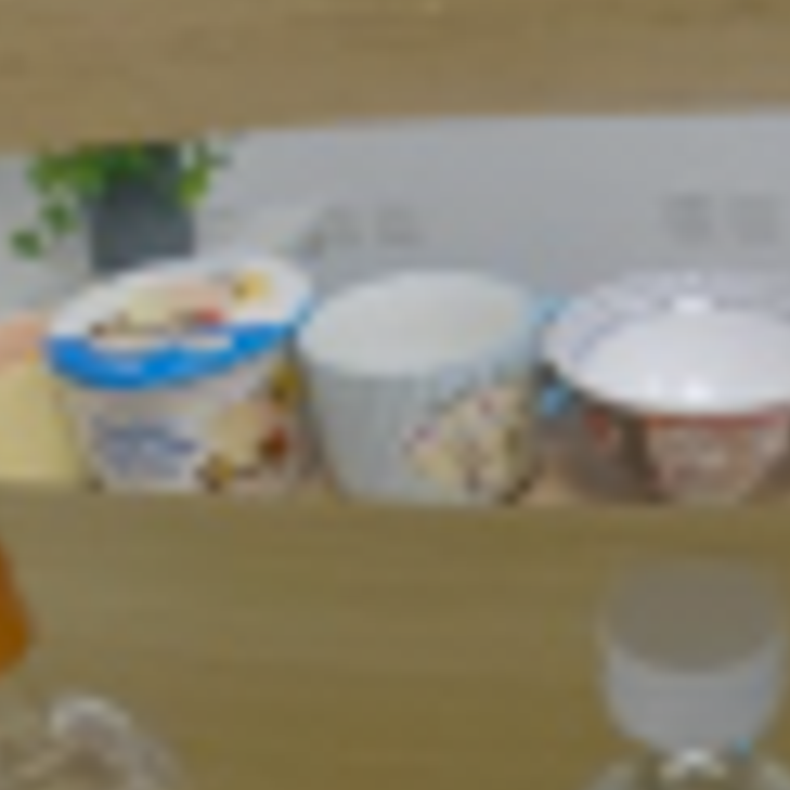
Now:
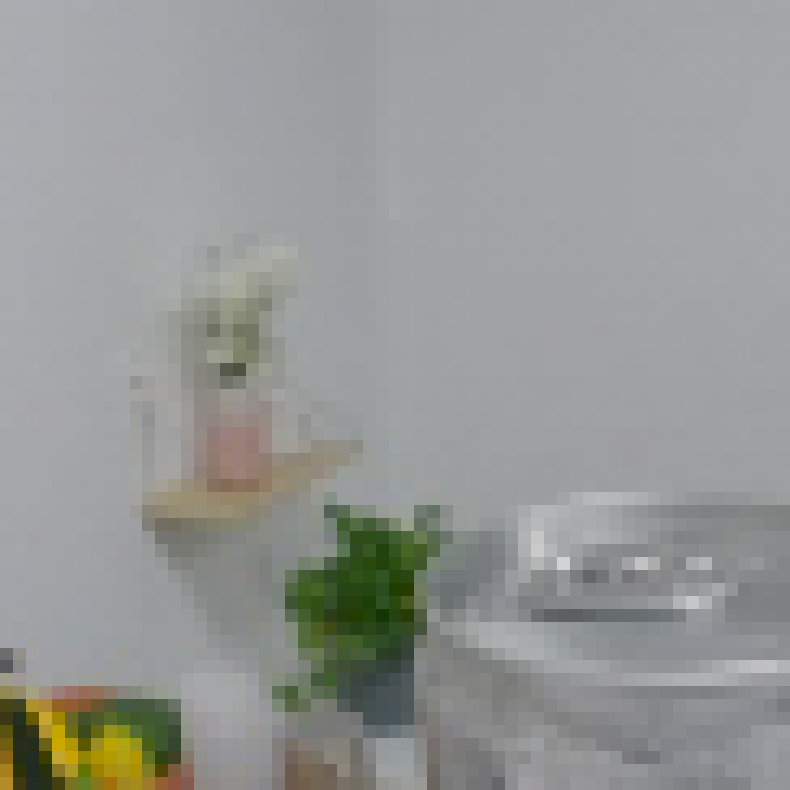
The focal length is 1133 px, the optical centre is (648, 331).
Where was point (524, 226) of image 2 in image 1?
out of view
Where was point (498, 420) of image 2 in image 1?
out of view
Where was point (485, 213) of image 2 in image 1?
out of view
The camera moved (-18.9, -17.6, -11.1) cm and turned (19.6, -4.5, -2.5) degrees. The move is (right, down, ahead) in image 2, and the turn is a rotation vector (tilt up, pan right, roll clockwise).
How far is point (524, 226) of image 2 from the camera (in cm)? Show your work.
Same point in image 1: out of view, so can't triangulate
Depth ≈ 206.6 cm
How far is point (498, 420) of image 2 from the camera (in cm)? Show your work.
Same point in image 1: out of view, so can't triangulate
Depth ≈ 211.3 cm
